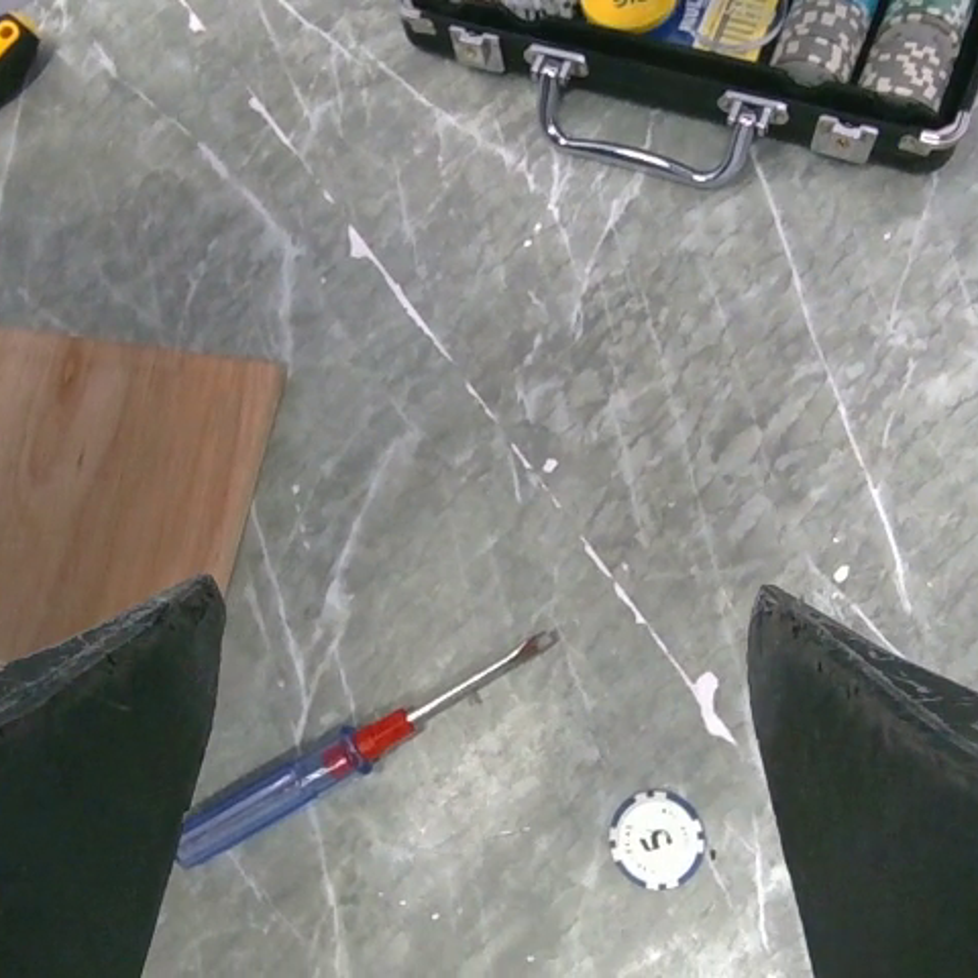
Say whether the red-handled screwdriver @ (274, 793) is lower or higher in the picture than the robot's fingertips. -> lower
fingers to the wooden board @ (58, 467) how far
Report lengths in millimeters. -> approx. 379 millimeters
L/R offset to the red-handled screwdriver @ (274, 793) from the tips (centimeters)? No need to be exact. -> left by 10 centimeters
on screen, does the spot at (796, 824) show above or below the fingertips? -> below
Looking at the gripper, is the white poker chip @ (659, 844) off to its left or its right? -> right
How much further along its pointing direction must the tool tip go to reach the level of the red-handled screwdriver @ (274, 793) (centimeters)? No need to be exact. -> approx. 6 centimeters
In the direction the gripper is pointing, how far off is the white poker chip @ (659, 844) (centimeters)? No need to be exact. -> approx. 4 centimeters
